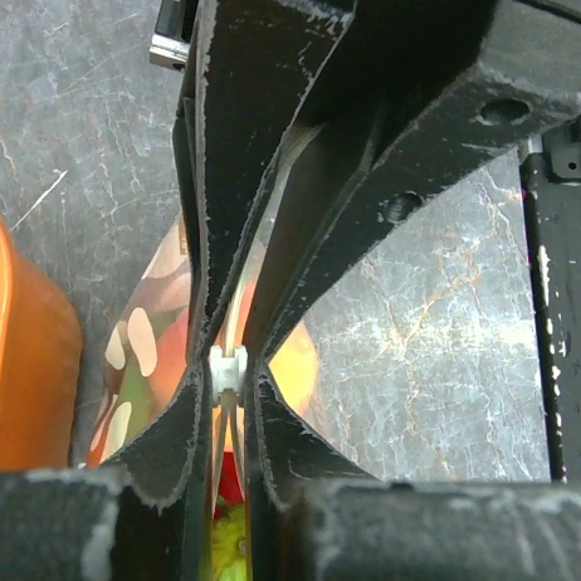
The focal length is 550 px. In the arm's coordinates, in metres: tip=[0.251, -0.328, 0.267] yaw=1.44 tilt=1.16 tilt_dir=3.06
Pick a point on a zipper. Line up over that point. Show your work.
Zipper: at (226, 367)
Where the gripper would land: (277, 422)
Gap right in the image ≈ 0.001 m
Gap up in the image ≈ -0.001 m
Image right, in the arm's axes = (cos(yaw), sin(yaw)) = (cos(1.44), sin(1.44)) = (0.130, 0.991)
Image up, in the arm's axes = (-sin(yaw), cos(yaw)) = (-0.991, 0.130)
Move = gap right * image right + gap up * image up = 0.001 * (0.130, 0.991) + (-0.001) * (-0.991, 0.130) = (0.001, 0.001) m
New position = tip + move = (0.251, -0.328) + (0.001, 0.001) = (0.252, -0.327) m
Distance to move = sqrt(0.001^2 + 0.001^2) = 0.001 m
Lined up to begin with (within 0.02 m)? 0.001 < 0.02, so yes
